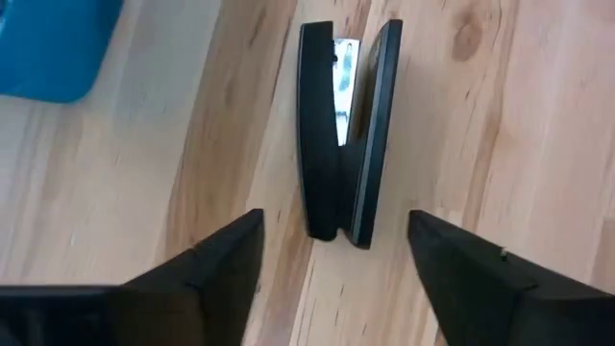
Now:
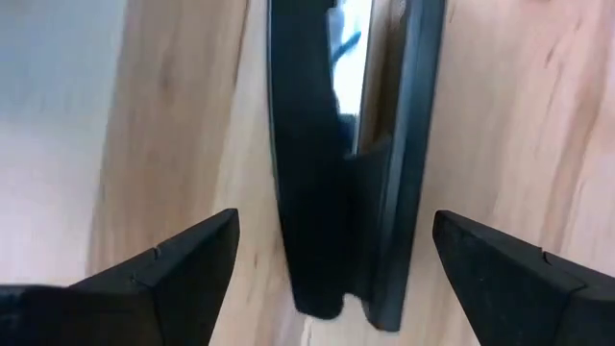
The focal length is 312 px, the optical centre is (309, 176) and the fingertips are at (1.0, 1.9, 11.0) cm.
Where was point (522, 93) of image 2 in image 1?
[450, 120]
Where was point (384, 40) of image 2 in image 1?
[365, 79]
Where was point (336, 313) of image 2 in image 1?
[332, 238]
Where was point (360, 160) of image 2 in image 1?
[348, 146]
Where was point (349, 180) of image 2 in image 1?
[342, 159]
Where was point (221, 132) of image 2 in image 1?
[262, 130]
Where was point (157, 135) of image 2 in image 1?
[220, 130]
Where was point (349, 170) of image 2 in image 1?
[340, 152]
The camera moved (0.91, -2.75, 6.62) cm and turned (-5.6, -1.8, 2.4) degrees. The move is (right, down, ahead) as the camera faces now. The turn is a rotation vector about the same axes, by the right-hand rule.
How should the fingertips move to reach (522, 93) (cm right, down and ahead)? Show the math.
In image 1: (450, 120)
Lens distortion: small
With the camera's turn undone = (450, 120) rotated by (5.6, 1.8, -2.4) degrees = (462, 80)
Disparity in x = 462 - 522 = -60 px
Pixels from centre = 462 - 309 = 153 px
Depth = (focal length * move right - pixels from centre * move ahead) / disparity = (312 * 0.91 - 153 * 6.62) / (-60) = (283.92 - 1012.86) / (-60) = -728.94 / (-60) = 12.1 cm
Right of the camera = (x - centre x) * depth / focal length = (522 - 309) * 12.1 / 312 = 8.3 cm
Down from the camera = (y - centre y) * depth / focal length = (93 - 176) * 12.1 / 312 = -3.2 cm
From the fingertips = (right, down, depth) - fingertips = (8.3, -3.2, 12.1) - (1.0, 1.9, 11.0) = (7.3, -5.1, 1.1) cm
Between the fingers? no
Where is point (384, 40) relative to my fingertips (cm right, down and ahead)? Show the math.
In image 1: (365, 79)
Lens distortion: small, but there's too little parallax to triangulate reliably
Depth ~ 11.6 cm
Right of the camera = (x - centre x) * depth / focal length = (384 - 309) * 11.6 / 312 = 2.8 cm
Down from the camera = (y - centre y) * depth / focal length = (40 - 176) * 11.6 / 312 = -5.1 cm
From the fingertips = (right, down, depth) - fingertips = (2.8, -5.1, 11.6) - (1.0, 1.9, 11.0) = (1.8, -7.0, 0.6) cm
Between the fingers? no
